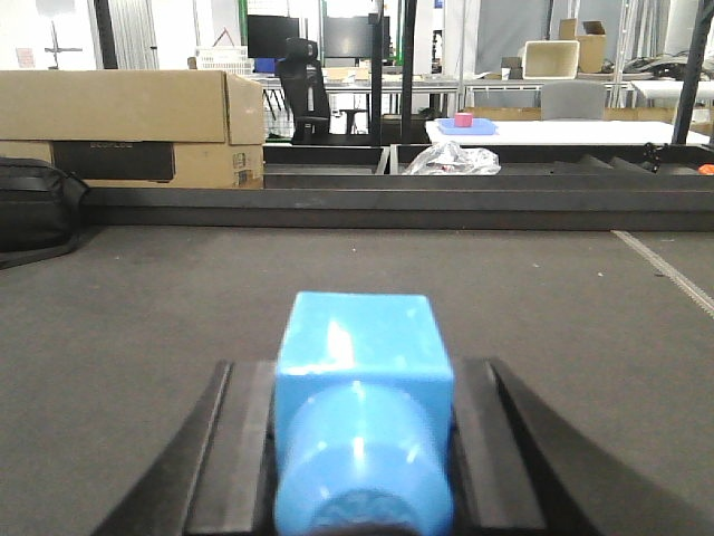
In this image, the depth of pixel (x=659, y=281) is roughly 0.819m.
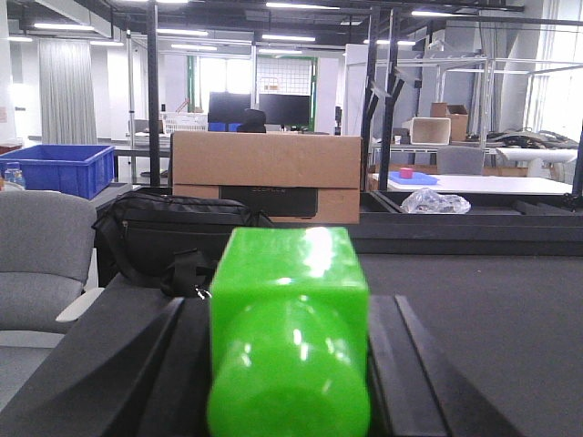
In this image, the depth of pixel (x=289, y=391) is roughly 0.074m.
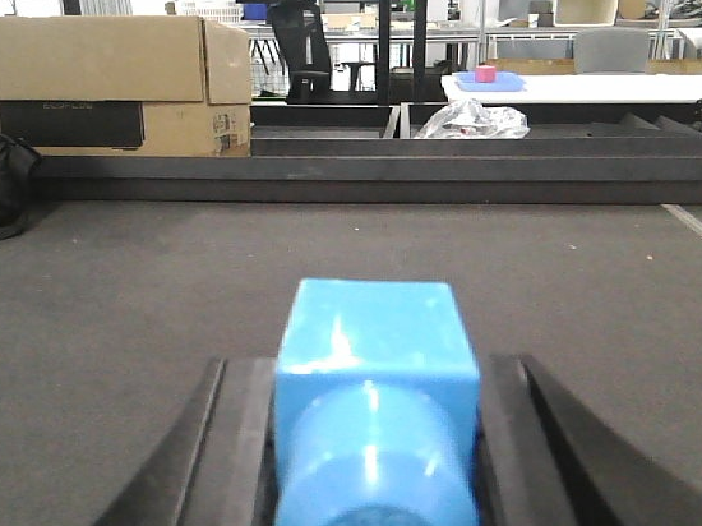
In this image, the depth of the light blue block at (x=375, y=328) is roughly 0.100m.
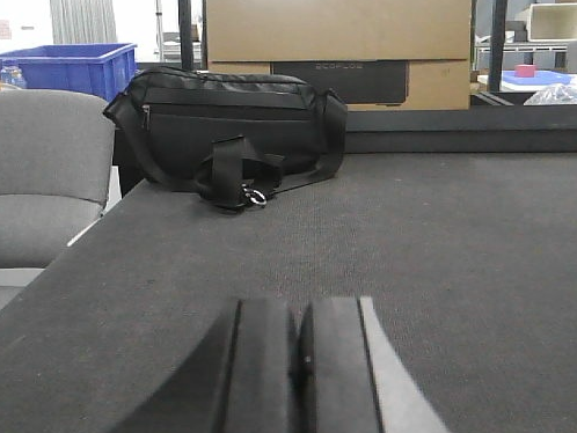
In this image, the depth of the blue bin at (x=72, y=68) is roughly 1.496m.
